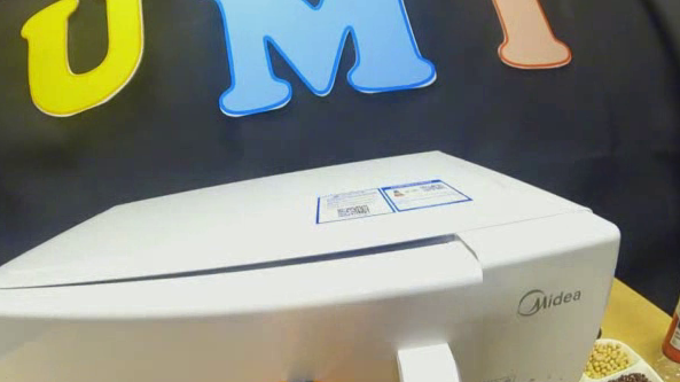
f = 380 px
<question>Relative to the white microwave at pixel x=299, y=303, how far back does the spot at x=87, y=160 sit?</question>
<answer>427 mm</answer>
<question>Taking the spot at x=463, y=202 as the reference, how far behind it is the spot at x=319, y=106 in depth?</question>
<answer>384 mm</answer>
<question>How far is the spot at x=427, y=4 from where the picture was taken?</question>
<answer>538 mm</answer>
